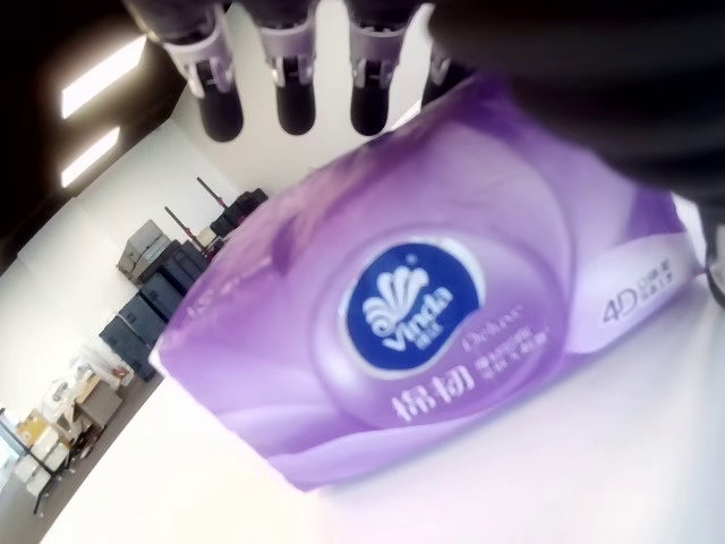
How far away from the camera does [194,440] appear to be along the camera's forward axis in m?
0.244

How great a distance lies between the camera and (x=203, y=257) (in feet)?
17.684

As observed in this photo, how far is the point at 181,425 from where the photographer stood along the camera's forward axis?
0.280 m

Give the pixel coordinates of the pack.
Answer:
[431, 329]
